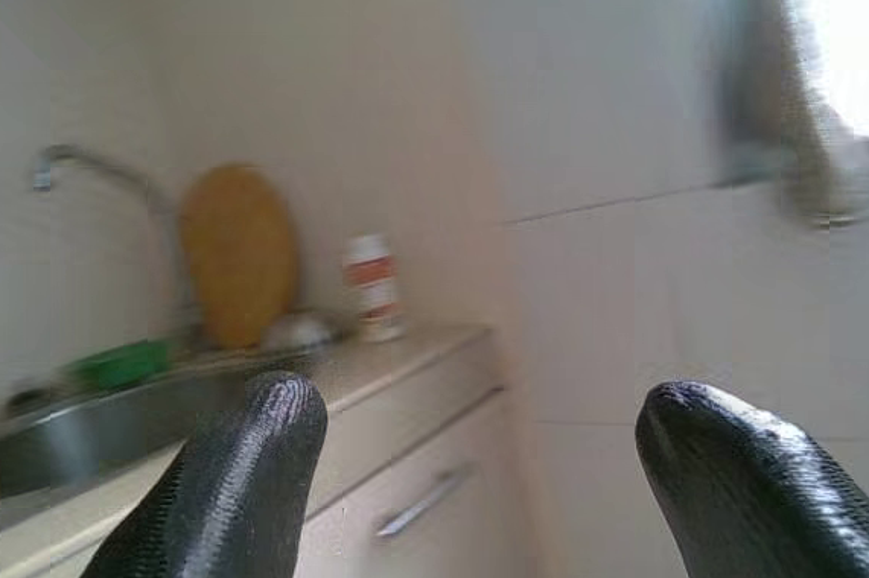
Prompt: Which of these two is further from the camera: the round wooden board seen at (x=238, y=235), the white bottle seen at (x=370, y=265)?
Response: round wooden board

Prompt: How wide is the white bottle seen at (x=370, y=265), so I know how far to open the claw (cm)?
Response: 5.3

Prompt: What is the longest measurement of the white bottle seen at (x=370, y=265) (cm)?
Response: 13.0

